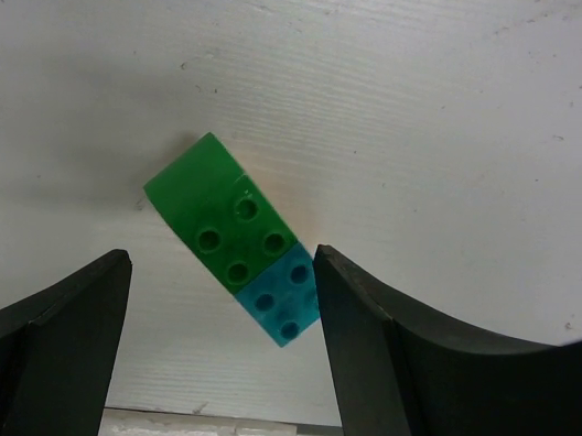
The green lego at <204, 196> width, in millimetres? approximately 30 mm
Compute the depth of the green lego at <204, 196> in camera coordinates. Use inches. approximately 5.7 in
